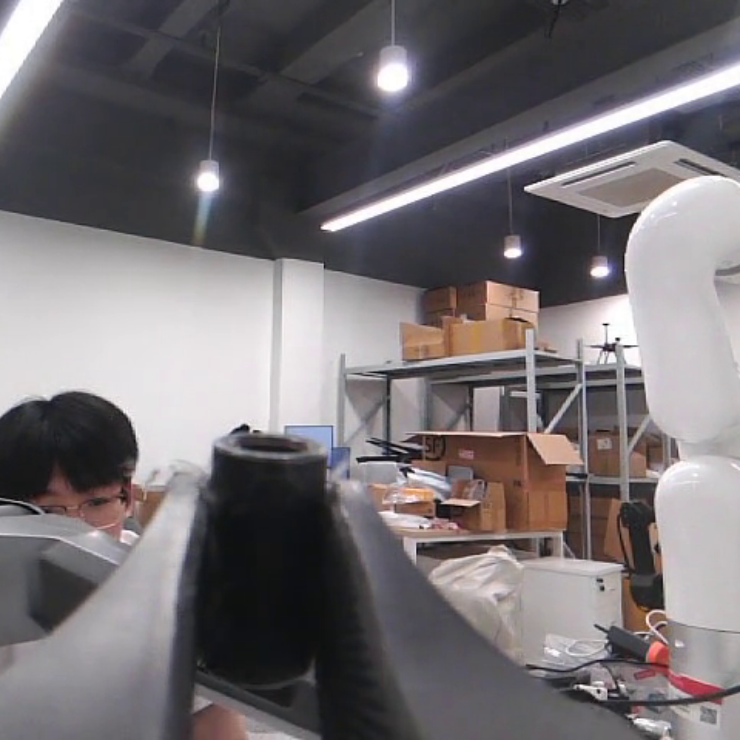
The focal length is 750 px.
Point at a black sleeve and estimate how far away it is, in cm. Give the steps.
Location: (259, 572)
Opposite edges: (256, 686), (272, 434)
Span in pixels = √((272 − 256)² + (686 − 434)²) = 253 px
Physical span ≈ 3.7 cm
Distance from the camera = focal length × physical span / span in pixels = 750 × 3.7 / 253 = 11.0 cm
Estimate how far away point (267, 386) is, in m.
4.567
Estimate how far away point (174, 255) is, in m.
4.421
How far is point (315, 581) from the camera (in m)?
0.112
